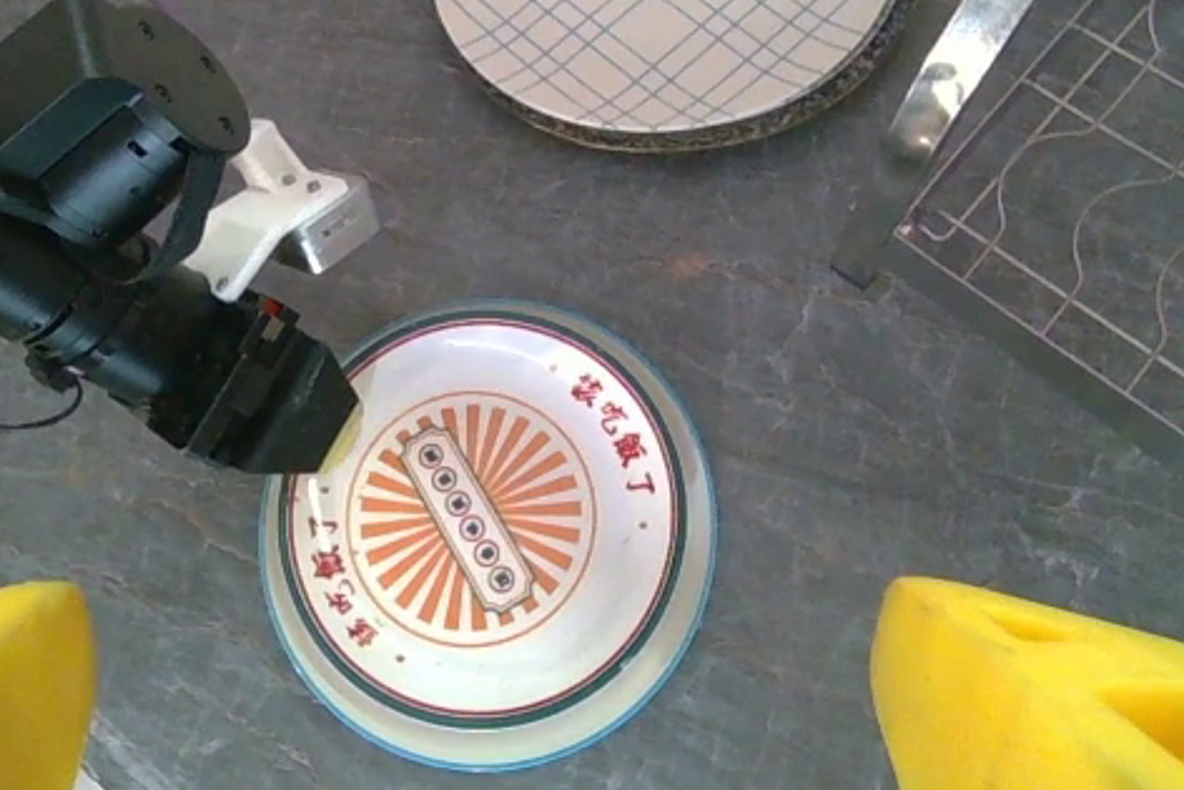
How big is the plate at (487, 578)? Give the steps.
Actual size ≈ 20.2 cm
Opposite edges: (368, 735), (623, 344)
Size in pixels = √((623 − 368)² + (735 − 344)²) = 467 px
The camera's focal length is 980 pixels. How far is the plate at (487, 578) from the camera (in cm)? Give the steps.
Depth = focal length × actual size ÷ size in pixels = 980 × 20.2 ÷ 467 = 42.4 cm
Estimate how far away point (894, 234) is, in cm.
41.2
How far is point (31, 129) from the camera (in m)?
0.278
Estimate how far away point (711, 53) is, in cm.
50.8
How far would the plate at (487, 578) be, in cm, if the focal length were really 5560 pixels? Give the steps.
Depth = focal length × actual size ÷ size in pixels = 5560 × 20.2 ÷ 467 = 240.5 cm
